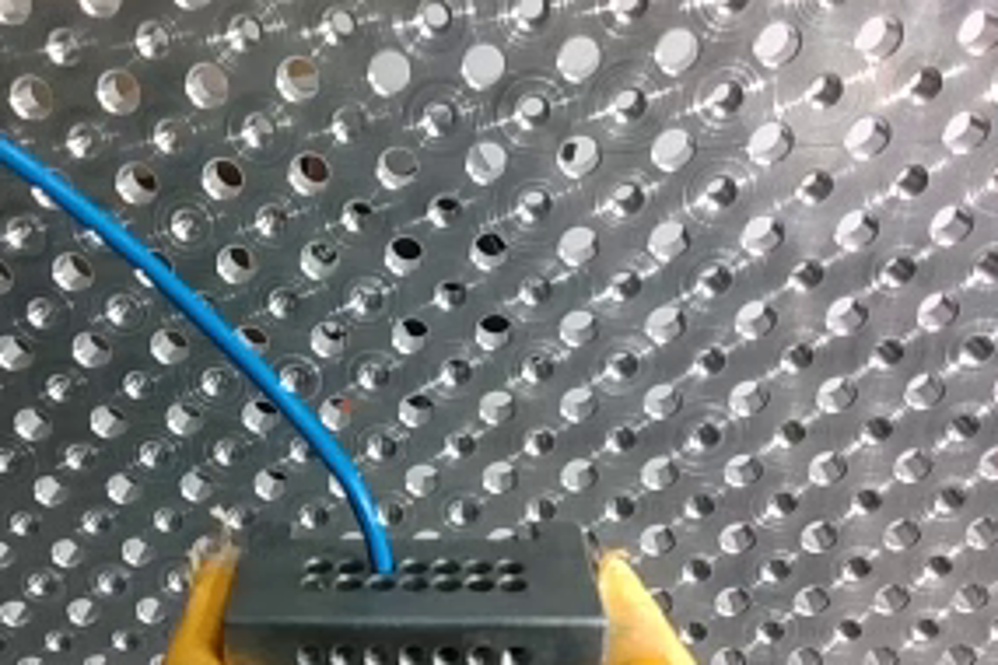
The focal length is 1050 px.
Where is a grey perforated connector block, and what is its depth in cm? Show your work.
Location: (477, 624)
Edge pixels: (225, 614), (604, 614)
Apparent span = 604 - 225 = 379 px
Actual span ≈ 4.1 cm
Distance = focal length * actual span / apparent span = 1050 * 4.1 / 379 = 11.4 cm
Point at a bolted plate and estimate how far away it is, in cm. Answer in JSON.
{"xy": [667, 264], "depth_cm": 24.1}
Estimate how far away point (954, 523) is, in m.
0.27
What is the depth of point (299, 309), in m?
0.25
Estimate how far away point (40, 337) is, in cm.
26.3
